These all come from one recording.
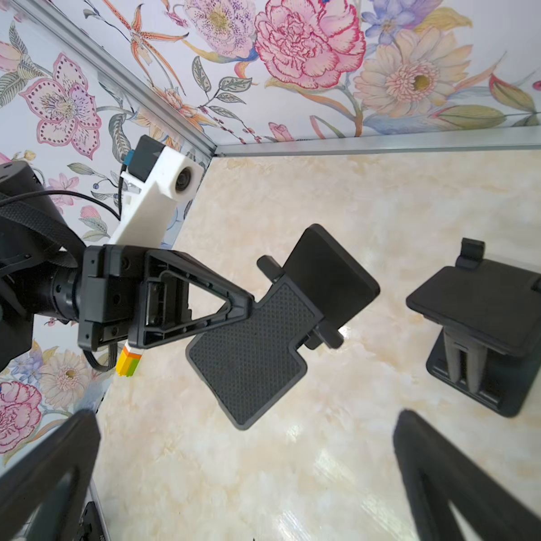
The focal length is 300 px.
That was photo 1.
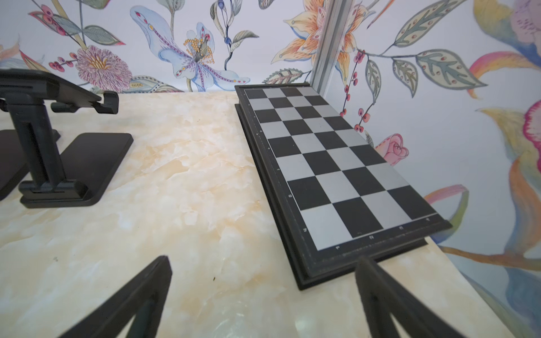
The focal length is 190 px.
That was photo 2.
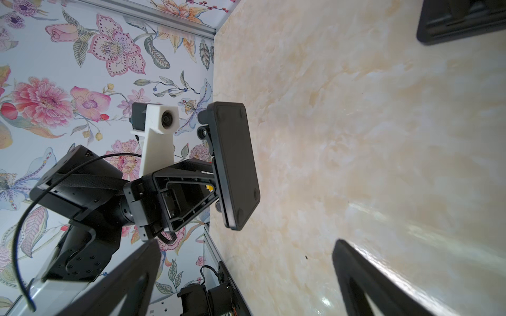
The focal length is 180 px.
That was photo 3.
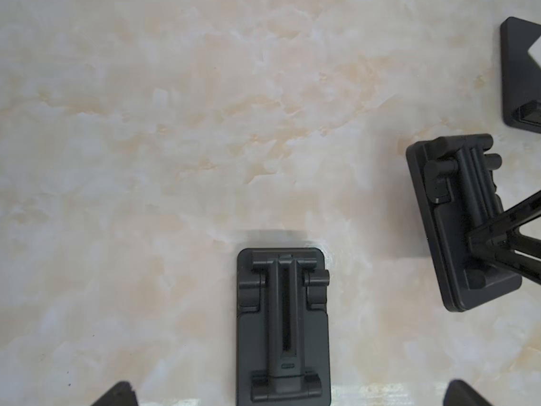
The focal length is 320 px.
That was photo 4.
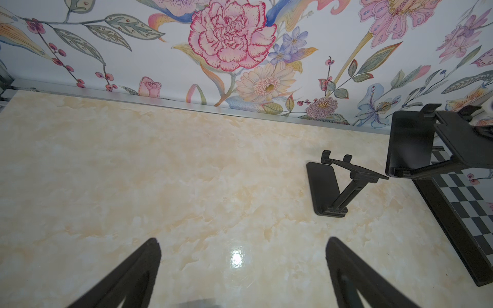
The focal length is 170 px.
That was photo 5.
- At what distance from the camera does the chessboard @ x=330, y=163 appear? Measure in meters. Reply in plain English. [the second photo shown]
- 0.237m.
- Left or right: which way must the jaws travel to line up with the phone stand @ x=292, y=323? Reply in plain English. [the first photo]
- Right, judging by the image.
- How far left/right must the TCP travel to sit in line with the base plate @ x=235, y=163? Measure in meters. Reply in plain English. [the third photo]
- Just about 0.012m left.
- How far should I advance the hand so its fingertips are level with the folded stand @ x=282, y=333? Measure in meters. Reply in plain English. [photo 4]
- Roughly 0.105m.
